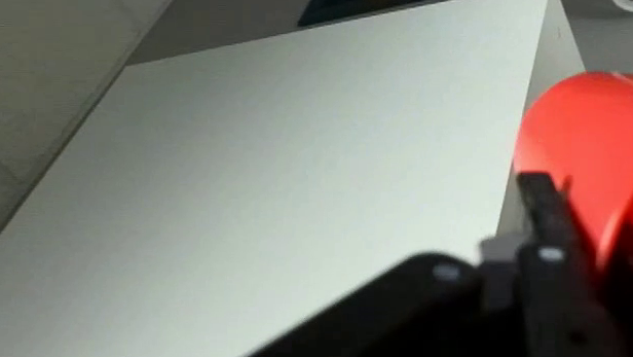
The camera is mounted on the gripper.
[request] Between the surface at (558, 338) and the surface at (298, 147), which is further from where the shot was taken?
[reply] surface at (298, 147)
[request] Please compare the surface at (64, 44) and the surface at (197, 254) and say which is nearer to the camera.
[reply] surface at (197, 254)
[request] Figure out whether the surface at (115, 25) or the surface at (238, 169) is nearer the camera.
[reply] surface at (238, 169)
